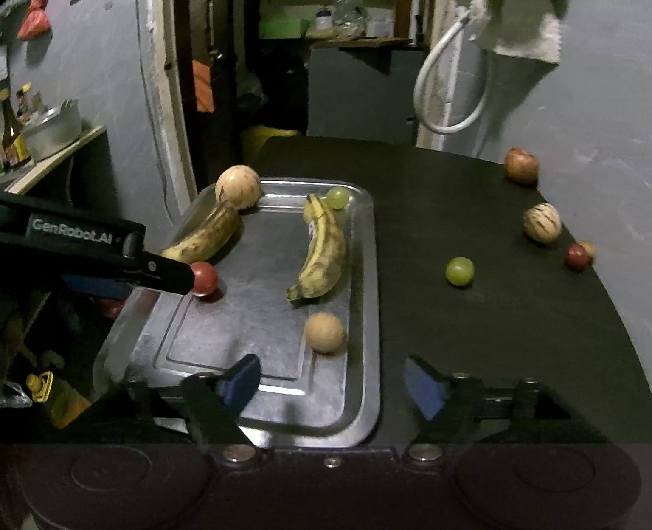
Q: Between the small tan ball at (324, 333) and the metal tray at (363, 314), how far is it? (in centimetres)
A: I get 3.8 centimetres.
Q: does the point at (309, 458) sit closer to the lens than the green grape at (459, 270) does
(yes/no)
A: yes
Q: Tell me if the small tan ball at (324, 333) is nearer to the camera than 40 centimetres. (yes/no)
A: yes
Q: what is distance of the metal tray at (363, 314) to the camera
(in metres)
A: 0.233 metres from the camera.
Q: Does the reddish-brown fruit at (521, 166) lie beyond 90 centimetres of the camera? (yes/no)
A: no
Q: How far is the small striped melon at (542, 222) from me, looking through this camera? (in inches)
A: Close to 12.2 inches.
